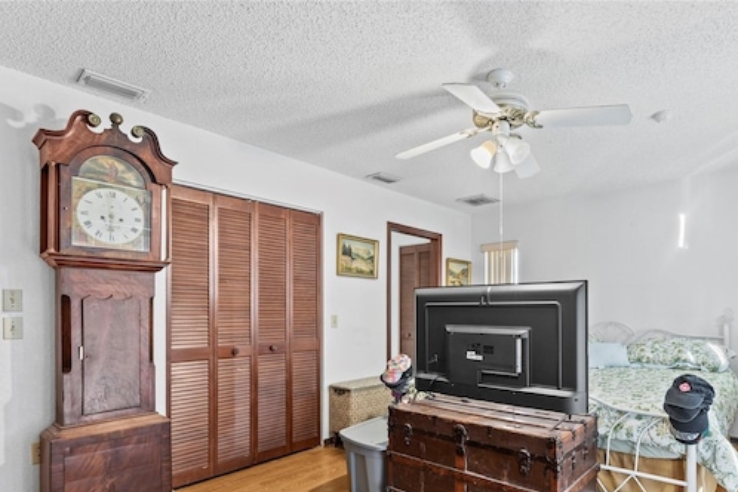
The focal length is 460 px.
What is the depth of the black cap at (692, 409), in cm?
208.0
